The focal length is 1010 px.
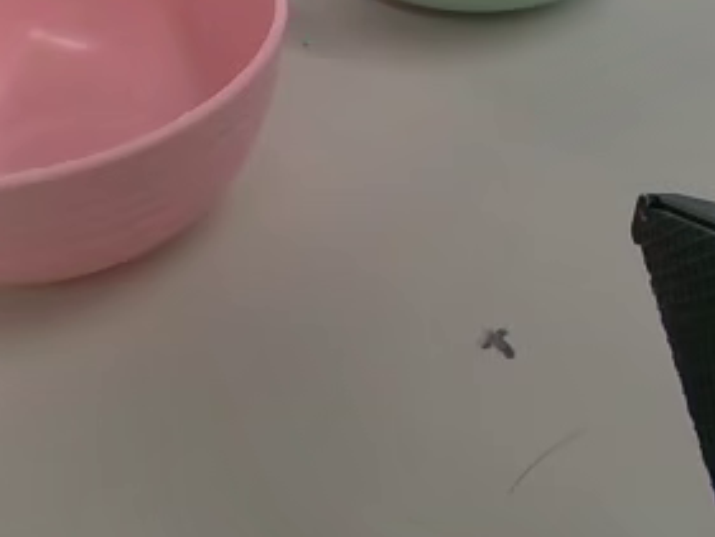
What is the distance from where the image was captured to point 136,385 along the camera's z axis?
0.748 feet

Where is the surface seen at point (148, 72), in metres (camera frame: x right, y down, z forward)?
(-0.064, -0.060, 0.302)

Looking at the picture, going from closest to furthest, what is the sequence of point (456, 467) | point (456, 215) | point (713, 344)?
point (713, 344) < point (456, 467) < point (456, 215)

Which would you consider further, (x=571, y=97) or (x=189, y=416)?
(x=571, y=97)

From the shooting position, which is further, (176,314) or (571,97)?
(571,97)

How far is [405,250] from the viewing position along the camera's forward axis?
259 millimetres

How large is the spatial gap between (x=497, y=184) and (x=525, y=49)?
6.7 cm

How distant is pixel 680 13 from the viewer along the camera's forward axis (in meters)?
0.334

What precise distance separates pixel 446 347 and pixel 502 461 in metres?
0.032

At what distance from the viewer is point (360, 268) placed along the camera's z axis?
255mm

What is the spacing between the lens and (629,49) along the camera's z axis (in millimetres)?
320

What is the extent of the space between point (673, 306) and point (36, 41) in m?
0.251

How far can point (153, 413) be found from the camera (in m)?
0.223

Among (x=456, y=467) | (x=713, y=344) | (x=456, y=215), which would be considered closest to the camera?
(x=713, y=344)

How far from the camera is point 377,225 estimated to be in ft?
0.874

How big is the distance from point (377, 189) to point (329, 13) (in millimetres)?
97

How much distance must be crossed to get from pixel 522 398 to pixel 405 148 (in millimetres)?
90

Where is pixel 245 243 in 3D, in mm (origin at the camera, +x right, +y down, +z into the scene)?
(-29, -7, 262)

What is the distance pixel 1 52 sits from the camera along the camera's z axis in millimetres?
299

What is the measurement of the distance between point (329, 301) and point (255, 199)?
4.3cm

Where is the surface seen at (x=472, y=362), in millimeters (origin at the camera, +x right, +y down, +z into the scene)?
(25, 20, 233)

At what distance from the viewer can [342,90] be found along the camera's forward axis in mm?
310

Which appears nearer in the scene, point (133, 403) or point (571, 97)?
point (133, 403)
